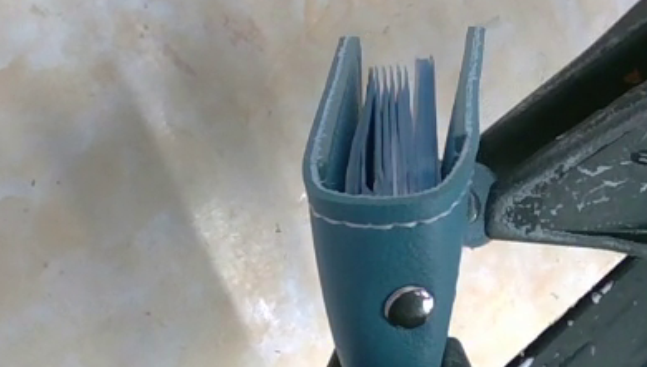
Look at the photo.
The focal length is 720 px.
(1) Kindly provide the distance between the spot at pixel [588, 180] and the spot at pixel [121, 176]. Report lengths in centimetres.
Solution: Approx. 12.8 centimetres.
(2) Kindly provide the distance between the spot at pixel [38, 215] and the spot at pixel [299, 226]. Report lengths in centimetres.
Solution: Approx. 8.1 centimetres.
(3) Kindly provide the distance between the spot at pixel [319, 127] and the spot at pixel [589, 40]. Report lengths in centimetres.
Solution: Approx. 25.7 centimetres.
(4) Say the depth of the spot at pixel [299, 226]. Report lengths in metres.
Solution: Approx. 0.243 metres.
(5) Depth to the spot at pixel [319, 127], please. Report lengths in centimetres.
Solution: Approx. 10.6 centimetres.
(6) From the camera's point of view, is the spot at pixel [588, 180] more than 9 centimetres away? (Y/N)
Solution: Y.
